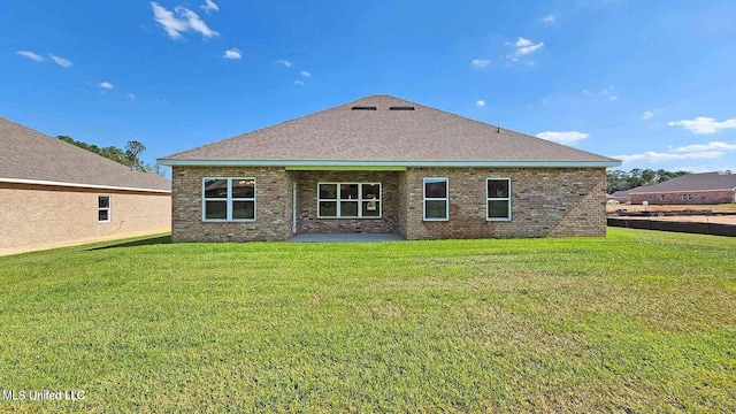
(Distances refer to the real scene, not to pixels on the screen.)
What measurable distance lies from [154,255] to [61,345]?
571 centimetres

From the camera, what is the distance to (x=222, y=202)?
1140 centimetres

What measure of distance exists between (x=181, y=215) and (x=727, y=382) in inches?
508

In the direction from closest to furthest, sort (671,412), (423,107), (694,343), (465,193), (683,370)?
(671,412) → (683,370) → (694,343) → (465,193) → (423,107)

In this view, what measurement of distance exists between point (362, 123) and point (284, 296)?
1078cm

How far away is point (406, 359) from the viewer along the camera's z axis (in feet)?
11.1

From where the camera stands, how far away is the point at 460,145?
12.6 meters

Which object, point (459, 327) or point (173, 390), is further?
point (459, 327)

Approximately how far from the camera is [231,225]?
11406mm

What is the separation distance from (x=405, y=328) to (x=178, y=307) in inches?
136

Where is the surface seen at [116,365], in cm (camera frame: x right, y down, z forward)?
(-257, 162, 329)

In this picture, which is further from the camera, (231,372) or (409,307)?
(409,307)

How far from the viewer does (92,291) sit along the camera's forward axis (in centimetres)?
578

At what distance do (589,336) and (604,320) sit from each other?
707 mm

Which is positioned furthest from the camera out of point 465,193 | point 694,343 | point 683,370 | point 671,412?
point 465,193

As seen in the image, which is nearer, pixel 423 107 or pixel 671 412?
pixel 671 412

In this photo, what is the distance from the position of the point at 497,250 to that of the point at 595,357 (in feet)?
19.7

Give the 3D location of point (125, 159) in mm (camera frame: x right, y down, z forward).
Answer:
(-47723, -9409, 63469)

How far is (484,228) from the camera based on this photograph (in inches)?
464

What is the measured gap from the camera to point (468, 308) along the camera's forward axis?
15.8 ft

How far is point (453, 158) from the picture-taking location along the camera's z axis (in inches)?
452

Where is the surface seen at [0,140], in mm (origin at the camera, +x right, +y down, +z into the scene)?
(-16085, -2895, 14094)

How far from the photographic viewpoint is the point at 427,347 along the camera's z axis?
11.9 feet
